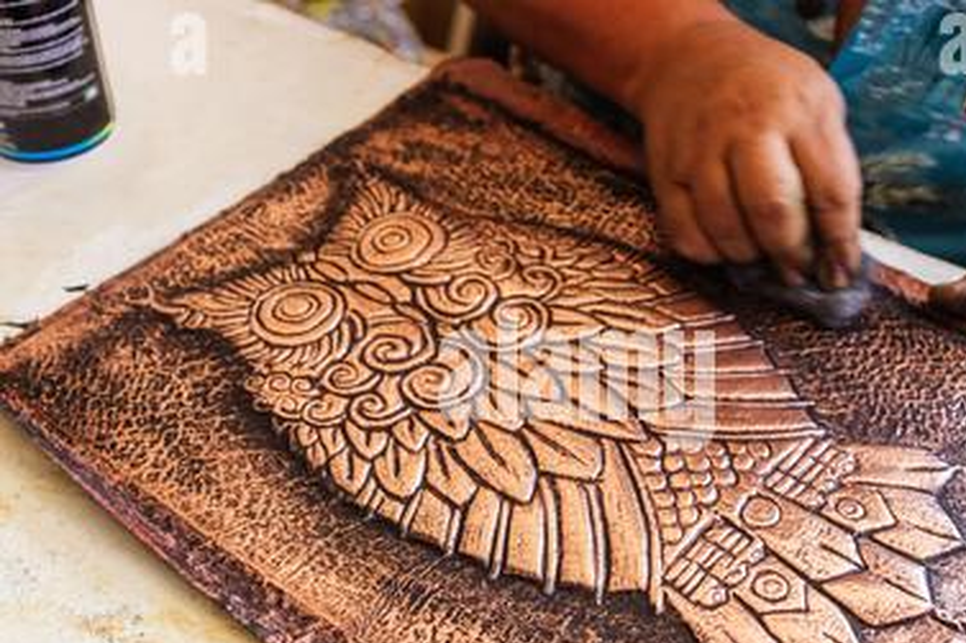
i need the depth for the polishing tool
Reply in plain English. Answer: The estimated depth of the polishing tool from the camera is 87.0 centimeters.
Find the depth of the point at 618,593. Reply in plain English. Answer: The point at 618,593 appears at a camera distance of 75.5 centimeters.
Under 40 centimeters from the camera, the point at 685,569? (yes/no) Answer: No
